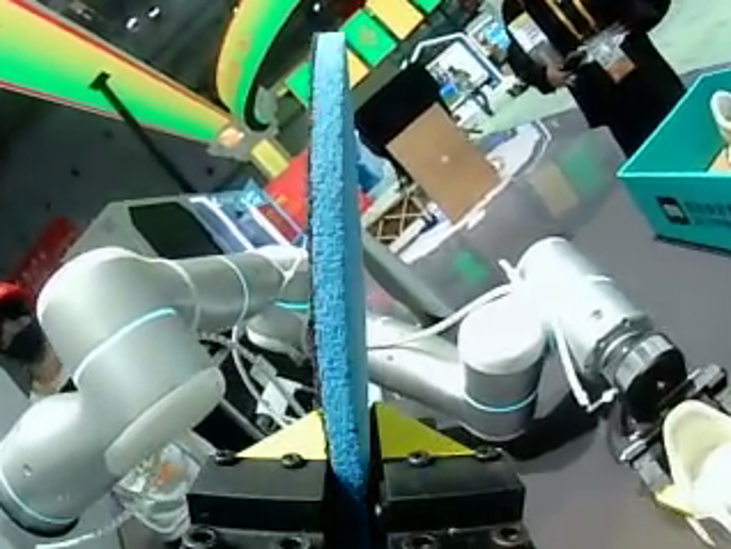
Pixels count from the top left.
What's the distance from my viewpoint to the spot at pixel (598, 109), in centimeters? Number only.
155.7

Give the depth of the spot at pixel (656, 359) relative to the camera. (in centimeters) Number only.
36.8

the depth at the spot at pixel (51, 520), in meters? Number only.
0.388

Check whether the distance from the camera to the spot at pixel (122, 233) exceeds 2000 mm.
yes

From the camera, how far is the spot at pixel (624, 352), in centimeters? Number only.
44.1

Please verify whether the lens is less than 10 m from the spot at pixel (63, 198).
yes

